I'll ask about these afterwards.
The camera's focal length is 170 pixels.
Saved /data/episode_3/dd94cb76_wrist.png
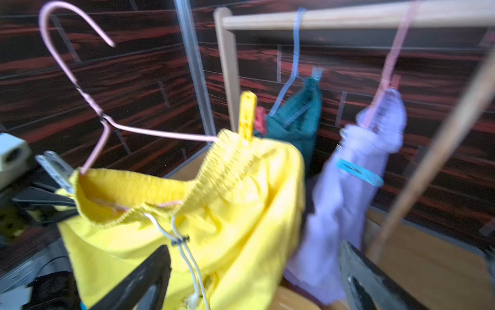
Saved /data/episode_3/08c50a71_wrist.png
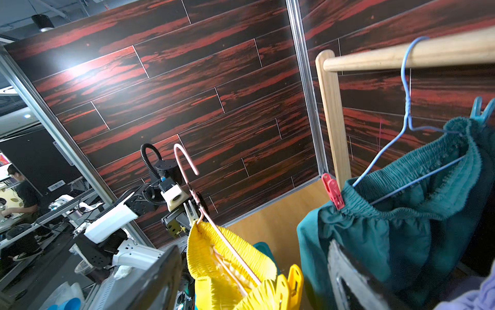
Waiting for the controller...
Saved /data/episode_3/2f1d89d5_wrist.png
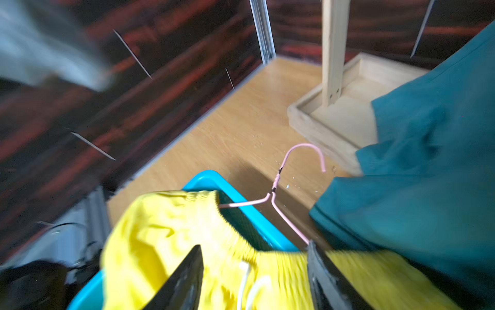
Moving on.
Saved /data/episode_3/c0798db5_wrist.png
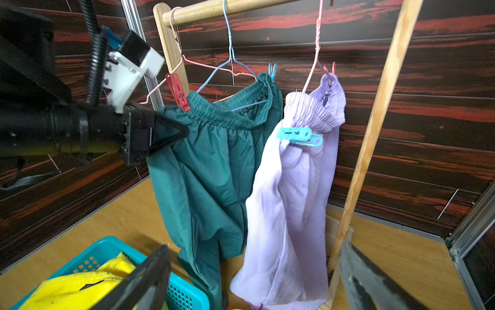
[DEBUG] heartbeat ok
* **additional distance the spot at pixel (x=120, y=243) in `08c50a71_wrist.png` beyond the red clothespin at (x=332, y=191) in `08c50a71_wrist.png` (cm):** 28.6
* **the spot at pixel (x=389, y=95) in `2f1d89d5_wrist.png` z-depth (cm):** 35.5
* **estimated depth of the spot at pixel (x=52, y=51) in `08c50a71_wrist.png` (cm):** 60.2
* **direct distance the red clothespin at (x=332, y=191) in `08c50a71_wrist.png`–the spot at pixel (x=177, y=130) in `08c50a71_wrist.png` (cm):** 70.4
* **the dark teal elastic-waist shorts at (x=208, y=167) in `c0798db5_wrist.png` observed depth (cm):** 33.0
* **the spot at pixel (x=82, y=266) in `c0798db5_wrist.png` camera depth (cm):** 41.7
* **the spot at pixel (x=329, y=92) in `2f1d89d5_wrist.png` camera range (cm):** 40.1
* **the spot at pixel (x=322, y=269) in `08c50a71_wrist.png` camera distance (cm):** 28.8
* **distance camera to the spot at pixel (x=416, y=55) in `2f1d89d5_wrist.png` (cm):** 38.9
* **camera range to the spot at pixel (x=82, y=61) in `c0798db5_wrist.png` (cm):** 60.7
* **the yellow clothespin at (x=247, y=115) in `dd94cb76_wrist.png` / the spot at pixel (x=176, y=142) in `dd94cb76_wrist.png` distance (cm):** 82.3
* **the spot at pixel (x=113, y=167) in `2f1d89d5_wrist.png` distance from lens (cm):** 53.6
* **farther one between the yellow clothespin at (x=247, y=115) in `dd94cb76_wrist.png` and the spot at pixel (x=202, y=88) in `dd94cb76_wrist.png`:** spot at pixel (x=202, y=88) in `dd94cb76_wrist.png`
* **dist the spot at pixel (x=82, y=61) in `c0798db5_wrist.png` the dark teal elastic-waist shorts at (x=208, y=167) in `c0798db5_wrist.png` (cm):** 66.7
